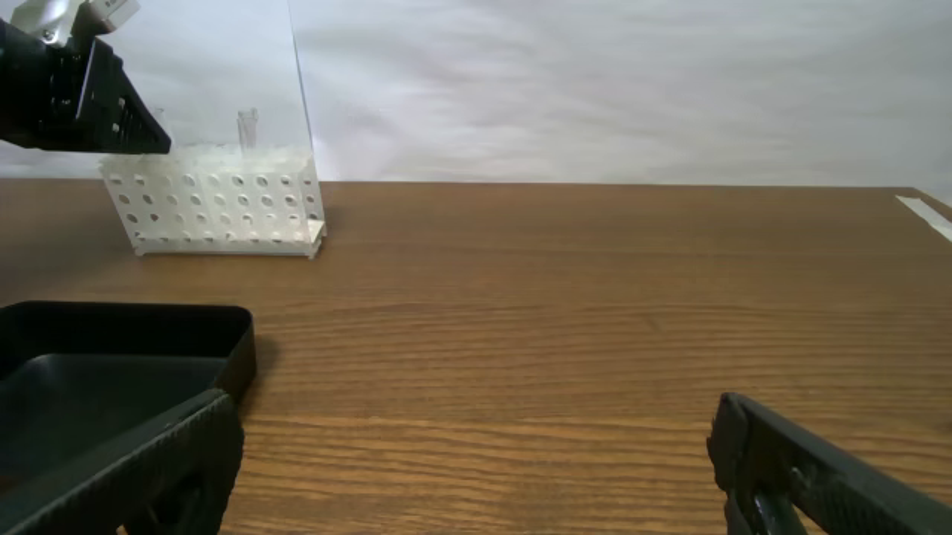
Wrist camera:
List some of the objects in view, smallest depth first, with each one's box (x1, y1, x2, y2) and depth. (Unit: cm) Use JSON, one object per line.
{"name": "black plastic bin", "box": [0, 302, 256, 532], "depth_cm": 32.7}
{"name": "white perforated rack", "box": [101, 146, 326, 259], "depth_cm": 44.4}

